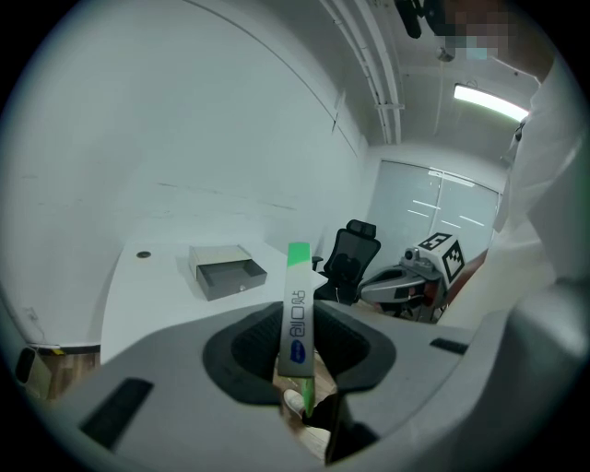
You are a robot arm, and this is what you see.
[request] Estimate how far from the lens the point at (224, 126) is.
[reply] Roughly 54.5 cm
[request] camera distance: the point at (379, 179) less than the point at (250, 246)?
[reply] Nope
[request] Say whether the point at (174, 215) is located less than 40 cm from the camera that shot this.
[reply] Nope
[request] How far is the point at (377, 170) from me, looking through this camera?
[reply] Roughly 200.1 cm
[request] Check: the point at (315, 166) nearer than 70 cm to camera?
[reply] Nope
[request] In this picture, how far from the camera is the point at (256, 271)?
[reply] Roughly 50.9 cm
